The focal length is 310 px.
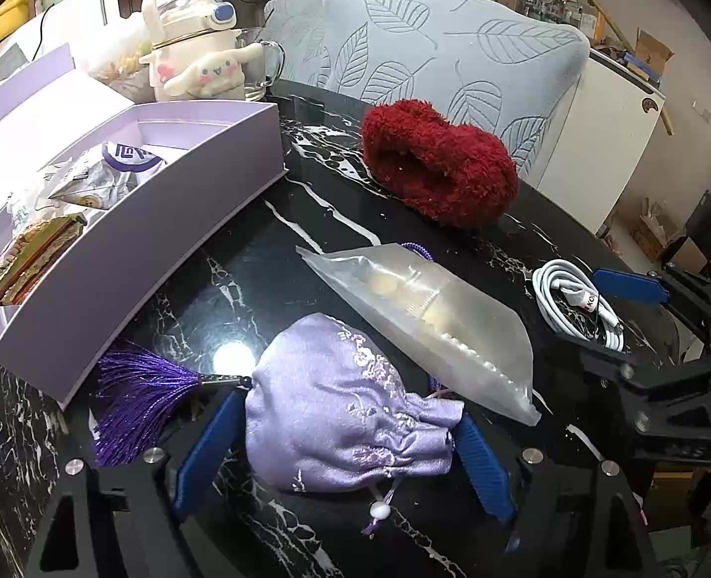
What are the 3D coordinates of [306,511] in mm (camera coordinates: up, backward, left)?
(-82, -89, 17)

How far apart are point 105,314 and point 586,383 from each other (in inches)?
10.13

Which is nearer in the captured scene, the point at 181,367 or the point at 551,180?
the point at 181,367

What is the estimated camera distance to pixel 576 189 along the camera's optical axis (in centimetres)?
115.3

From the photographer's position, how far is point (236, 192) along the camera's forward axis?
17.7cm

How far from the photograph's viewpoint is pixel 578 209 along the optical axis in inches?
47.50

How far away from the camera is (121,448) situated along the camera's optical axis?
0.297 ft

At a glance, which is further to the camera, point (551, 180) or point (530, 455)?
point (551, 180)

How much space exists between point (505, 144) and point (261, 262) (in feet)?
1.16

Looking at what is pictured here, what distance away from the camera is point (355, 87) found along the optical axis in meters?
0.43

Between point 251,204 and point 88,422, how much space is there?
16.7 cm

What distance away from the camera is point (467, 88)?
33.7 cm

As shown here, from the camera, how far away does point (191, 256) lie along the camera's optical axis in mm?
162

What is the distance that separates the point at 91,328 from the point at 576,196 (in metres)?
1.70

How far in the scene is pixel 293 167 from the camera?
223 mm

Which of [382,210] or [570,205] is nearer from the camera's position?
[382,210]

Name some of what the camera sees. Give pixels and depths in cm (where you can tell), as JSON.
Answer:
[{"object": "purple tassel", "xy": [143, 391], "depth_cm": 11.0}, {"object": "lilac embroidered drawstring pouch", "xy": [322, 371], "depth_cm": 9.9}, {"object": "black marble table", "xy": [252, 272], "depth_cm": 15.7}, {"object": "clear zip bag", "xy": [431, 317]}, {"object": "cream character kettle", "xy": [193, 59]}, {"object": "open lilac box", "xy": [143, 252], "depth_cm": 12.8}]

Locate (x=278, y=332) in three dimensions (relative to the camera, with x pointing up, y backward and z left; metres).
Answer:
(-0.020, -0.136, 0.035)
